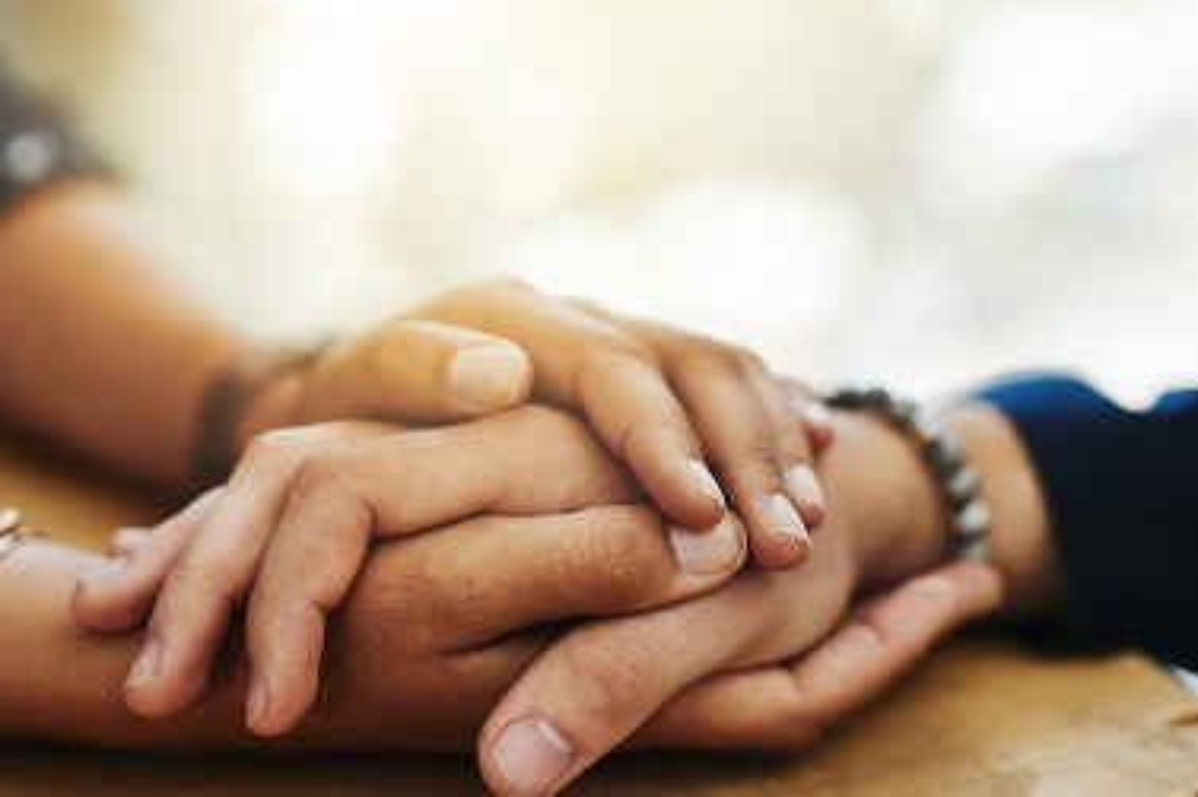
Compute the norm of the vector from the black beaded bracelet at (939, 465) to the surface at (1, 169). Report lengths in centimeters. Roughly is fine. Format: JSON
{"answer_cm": 35}
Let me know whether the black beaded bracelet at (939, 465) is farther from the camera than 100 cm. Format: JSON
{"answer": false}
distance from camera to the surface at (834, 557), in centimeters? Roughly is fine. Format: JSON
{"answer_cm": 54}
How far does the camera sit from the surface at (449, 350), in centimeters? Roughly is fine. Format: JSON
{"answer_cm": 53}
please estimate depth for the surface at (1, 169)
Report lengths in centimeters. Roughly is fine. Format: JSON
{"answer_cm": 74}
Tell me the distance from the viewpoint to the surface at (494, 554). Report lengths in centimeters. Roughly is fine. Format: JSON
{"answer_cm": 49}
